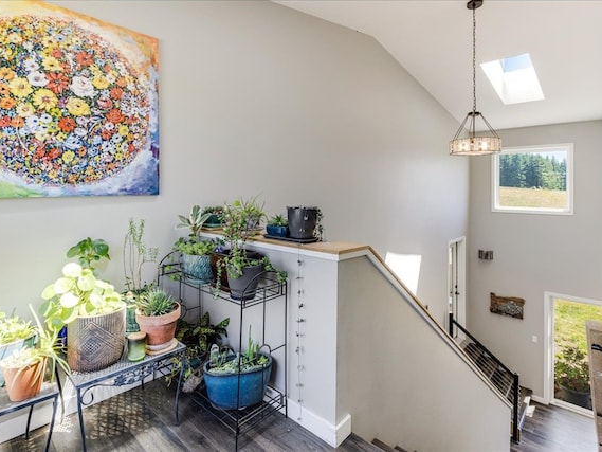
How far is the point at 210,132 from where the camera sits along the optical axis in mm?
2684

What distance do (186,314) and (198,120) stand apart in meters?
1.43

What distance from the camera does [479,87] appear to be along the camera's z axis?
5.33 metres

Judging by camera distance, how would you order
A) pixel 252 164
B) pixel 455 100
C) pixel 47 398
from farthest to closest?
pixel 455 100, pixel 252 164, pixel 47 398

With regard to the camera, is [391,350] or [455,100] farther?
[455,100]

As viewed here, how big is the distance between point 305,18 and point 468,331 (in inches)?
273

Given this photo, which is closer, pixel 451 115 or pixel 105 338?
pixel 105 338

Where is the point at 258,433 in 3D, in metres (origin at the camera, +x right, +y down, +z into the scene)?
(-0.23, 1.11, 1.89)

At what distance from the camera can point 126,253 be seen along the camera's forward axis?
2268 millimetres

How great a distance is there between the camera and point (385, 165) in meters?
4.74

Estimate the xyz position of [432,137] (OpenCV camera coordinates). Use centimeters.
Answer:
(214, -146, 591)

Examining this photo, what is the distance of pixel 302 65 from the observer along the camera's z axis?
3.47 m

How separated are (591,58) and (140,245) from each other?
5248mm

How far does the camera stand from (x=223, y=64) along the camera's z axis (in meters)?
2.75

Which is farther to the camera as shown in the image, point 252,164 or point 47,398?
point 252,164

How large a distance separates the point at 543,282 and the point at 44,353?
7904 millimetres

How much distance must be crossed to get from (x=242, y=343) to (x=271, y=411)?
1.38ft

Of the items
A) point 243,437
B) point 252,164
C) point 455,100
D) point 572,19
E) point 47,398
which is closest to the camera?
point 47,398

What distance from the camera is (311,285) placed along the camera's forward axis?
187cm

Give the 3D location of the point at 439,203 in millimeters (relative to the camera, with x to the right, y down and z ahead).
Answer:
(2406, -386, 6276)

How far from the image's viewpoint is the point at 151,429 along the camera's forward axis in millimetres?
1904

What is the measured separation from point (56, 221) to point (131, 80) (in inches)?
38.4

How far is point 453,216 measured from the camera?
691cm
